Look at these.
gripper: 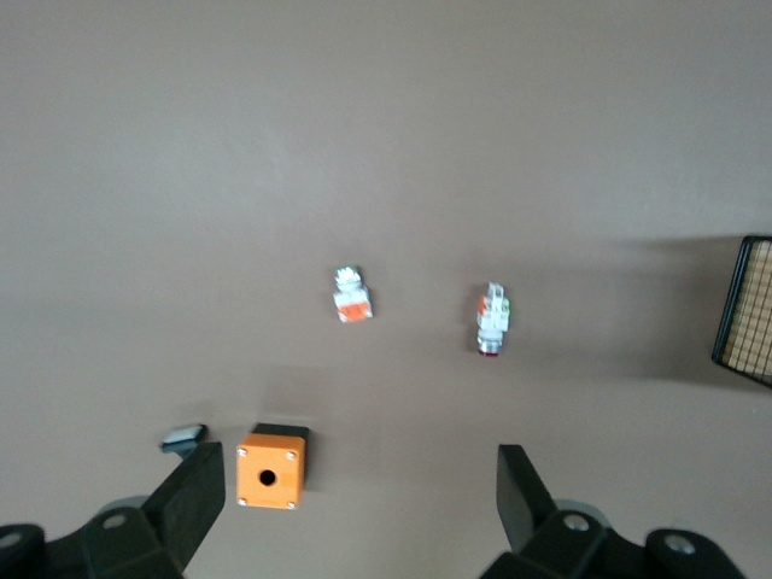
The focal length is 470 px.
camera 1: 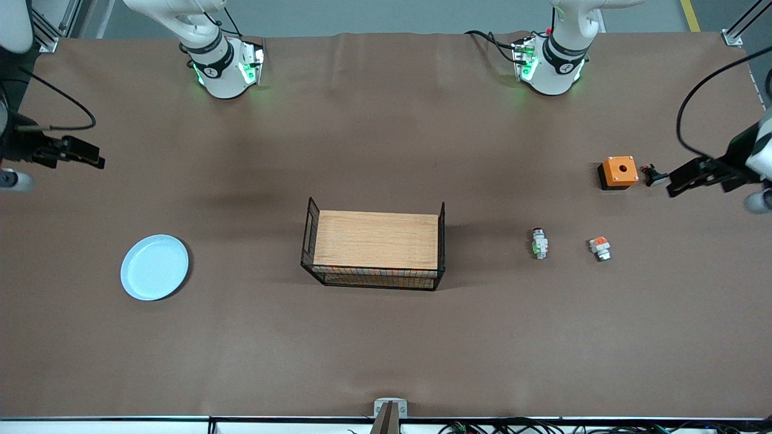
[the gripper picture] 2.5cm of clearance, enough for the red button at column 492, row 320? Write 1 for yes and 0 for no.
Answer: 0
